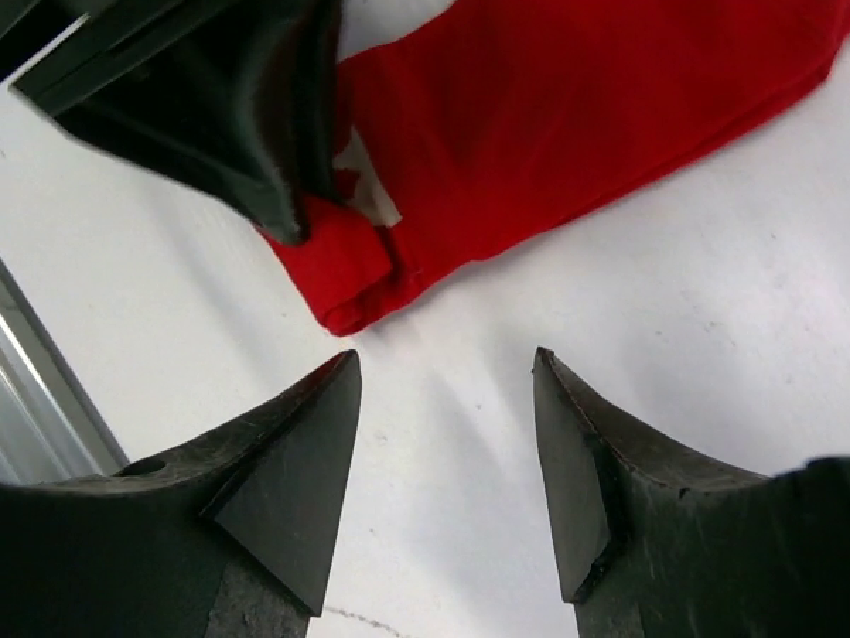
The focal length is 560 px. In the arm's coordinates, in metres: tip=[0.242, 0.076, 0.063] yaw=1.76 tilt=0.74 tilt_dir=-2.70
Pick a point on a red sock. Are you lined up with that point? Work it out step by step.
Red sock: at (573, 79)
Going straight down, the gripper lands at: (486, 322)
Error right in the picture ≈ 0.030 m
Error up in the picture ≈ 0.081 m
Picture right, in the arm's axes = (cos(yaw), sin(yaw)) = (cos(1.76), sin(1.76)) = (-0.188, 0.982)
Picture up, in the arm's axes = (-sin(yaw), cos(yaw)) = (-0.982, -0.188)
Move = error right × picture right + error up × picture up = 0.030 × (-0.188, 0.982) + 0.081 × (-0.982, -0.188) = (-0.085, 0.014) m
New position = tip + move = (0.242, 0.076) + (-0.085, 0.014) = (0.157, 0.090) m
Distance to move = √((-0.085)² + 0.014²) = 0.086 m
Lined up (within 0.02 m)? 0.086 ≥ 0.02, so no
